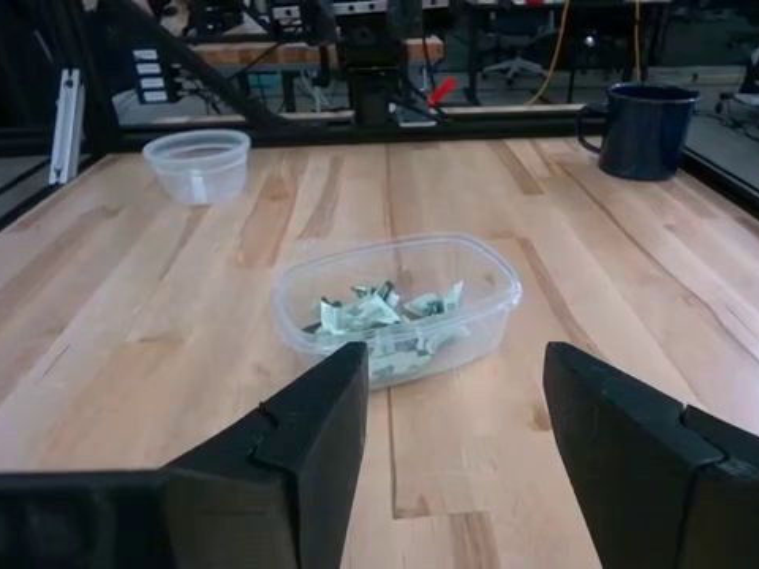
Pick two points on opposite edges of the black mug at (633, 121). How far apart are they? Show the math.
Actual size: about 11.0 cm
Opposite edges: (618, 175), (644, 84)
Size in pixels = sqrt((644 - 618)^2 + (175 - 84)^2) = 95 px
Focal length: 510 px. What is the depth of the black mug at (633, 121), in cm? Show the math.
Depth = focal length * actual size / size in pixels = 510 * 11.0 / 95 = 59.1 cm
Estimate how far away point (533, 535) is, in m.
0.22
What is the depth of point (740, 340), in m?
0.34
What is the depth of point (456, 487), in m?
0.24
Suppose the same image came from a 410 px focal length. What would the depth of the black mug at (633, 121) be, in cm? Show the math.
Depth = focal length * actual size / size in pixels = 410 * 11.0 / 95 = 47.5 cm
